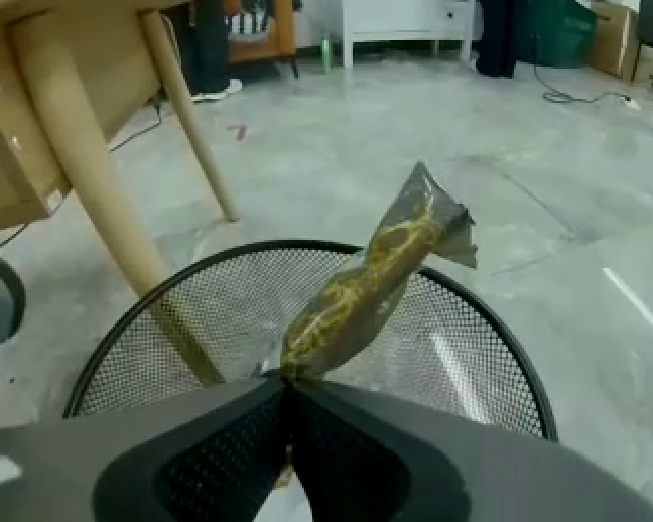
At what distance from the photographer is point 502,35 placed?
1320mm

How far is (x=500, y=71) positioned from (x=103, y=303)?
2.116 metres

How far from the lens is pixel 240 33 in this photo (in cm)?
123.4

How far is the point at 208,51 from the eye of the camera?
47.97 inches

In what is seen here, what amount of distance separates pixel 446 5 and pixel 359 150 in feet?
5.325

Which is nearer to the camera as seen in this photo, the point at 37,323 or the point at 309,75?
the point at 37,323

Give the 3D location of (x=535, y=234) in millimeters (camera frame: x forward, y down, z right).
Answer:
(573, -47, 432)

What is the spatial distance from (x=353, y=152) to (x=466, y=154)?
0.329m

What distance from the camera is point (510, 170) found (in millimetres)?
749

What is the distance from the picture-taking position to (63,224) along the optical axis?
2.212 feet

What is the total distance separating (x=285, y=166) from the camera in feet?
2.631

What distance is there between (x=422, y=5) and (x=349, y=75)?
0.731 meters

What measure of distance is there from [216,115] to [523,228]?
1196mm

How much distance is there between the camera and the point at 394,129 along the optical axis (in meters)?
0.947

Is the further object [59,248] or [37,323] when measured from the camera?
[59,248]

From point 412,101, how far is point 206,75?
1.021 m

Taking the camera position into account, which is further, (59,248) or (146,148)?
(146,148)

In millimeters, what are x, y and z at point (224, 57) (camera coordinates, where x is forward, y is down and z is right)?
(1272, -1022, -495)

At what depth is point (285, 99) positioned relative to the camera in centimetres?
124.2

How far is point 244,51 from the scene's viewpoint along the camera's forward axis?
1.311 m

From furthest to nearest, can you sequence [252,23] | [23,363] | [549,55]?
[549,55] → [252,23] → [23,363]

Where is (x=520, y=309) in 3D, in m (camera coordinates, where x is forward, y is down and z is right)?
(0.458, 0.082, 0.315)

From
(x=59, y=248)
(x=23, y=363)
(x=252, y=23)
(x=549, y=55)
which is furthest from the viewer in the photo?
(x=549, y=55)
